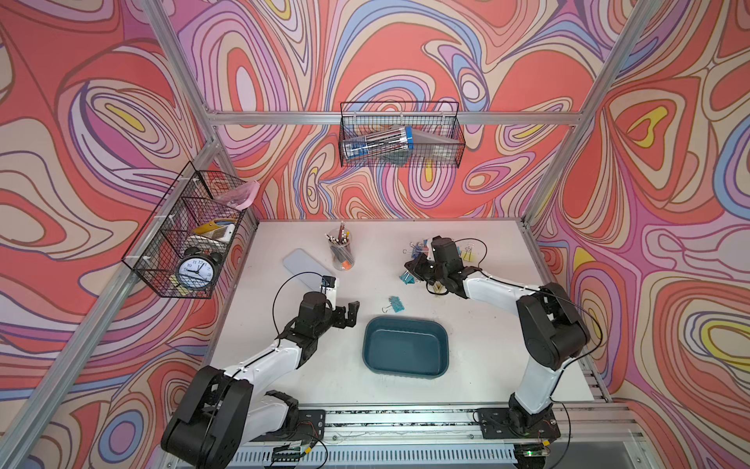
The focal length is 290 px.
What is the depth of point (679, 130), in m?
0.63
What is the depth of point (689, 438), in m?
0.62
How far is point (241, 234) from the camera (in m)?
1.18
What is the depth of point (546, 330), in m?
0.49
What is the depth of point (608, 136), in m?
0.83
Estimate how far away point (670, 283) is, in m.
0.66
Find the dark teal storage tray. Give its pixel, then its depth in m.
(393, 347), 0.890 m
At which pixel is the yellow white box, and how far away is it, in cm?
(223, 230), 76.0 cm
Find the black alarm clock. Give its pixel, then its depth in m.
(196, 272), 0.685 m
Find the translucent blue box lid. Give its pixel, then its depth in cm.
(301, 265), 106.3 cm
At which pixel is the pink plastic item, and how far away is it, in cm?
(241, 197), 78.6 cm
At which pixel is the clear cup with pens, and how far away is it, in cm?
(341, 249), 98.2 cm
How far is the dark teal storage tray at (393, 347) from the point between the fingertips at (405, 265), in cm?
26.1
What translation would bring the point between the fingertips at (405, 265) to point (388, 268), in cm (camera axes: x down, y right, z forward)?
1.7, -5.1, 12.2
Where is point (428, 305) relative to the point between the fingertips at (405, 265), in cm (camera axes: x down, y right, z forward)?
13.6, 8.2, 2.9
